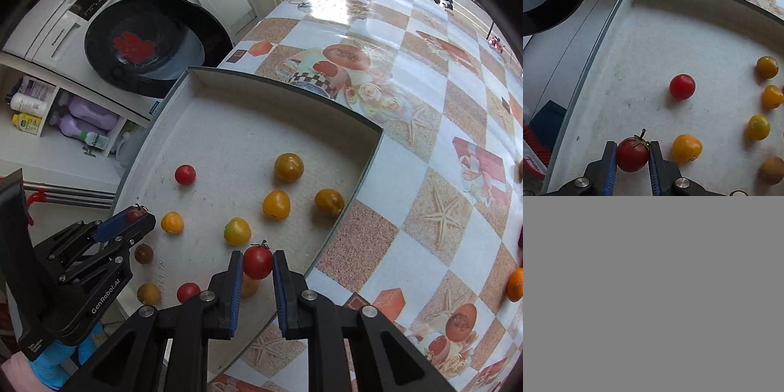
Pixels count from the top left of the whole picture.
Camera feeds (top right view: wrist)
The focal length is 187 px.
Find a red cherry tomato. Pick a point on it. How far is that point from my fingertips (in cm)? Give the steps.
Where the fingertips would meet: pixel (632, 147), depth ≈ 13.1 cm
Red cherry tomato: pixel (632, 154), depth ≈ 10.8 cm
Ahead = object depth − fingertip depth = 10.8 − 13.1 = -2.3 cm
Right of the fingertips ≈ 0.0 cm
Down from the fingertips ≈ -0.2 cm
Straight-line distance = √(ahead² + right² + down²) = √((-2.3)² + 0.0² + (-0.2)²) = 2.3 cm
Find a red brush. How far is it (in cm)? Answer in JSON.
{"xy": [527, 146], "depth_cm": 50.2}
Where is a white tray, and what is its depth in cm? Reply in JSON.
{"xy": [655, 37], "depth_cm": 16.9}
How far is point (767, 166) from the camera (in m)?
0.119
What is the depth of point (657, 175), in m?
0.087
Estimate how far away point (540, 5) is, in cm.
47.1
